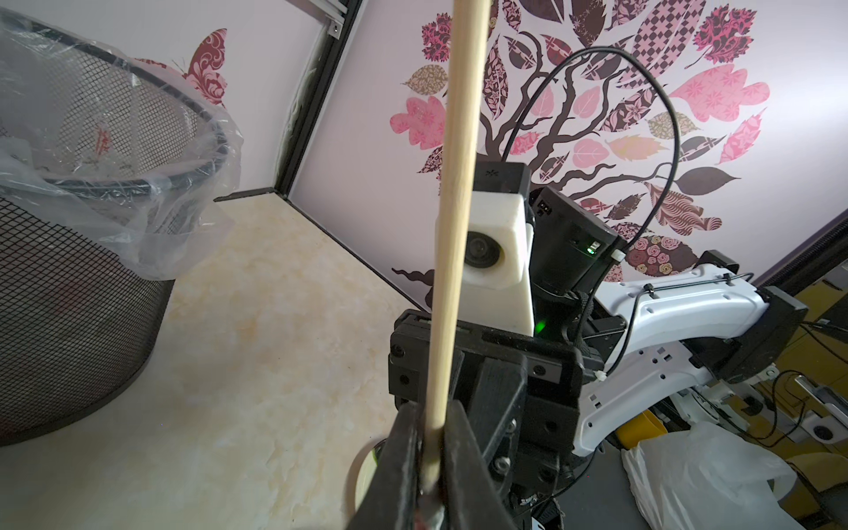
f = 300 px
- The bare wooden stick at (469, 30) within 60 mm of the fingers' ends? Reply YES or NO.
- NO
